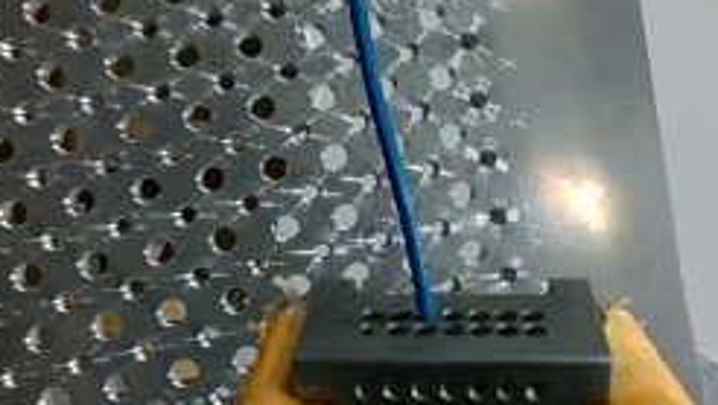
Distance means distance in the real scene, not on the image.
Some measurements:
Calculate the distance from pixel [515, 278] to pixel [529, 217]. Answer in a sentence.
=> The estimated distance from pixel [529, 217] to pixel [515, 278] is 2.1 cm.
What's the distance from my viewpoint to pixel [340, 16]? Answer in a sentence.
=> Relative to the camera, pixel [340, 16] sits at a depth of 28.7 cm.
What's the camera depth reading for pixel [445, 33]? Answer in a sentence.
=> The camera sees pixel [445, 33] at a depth of 29.0 cm.
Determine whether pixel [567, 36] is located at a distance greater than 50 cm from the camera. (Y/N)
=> N
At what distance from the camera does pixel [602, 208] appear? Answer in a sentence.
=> The depth of pixel [602, 208] is 29.5 cm.
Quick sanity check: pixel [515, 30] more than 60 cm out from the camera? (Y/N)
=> N
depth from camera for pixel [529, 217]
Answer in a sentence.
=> The image puts pixel [529, 217] at a depth of 29.4 cm.
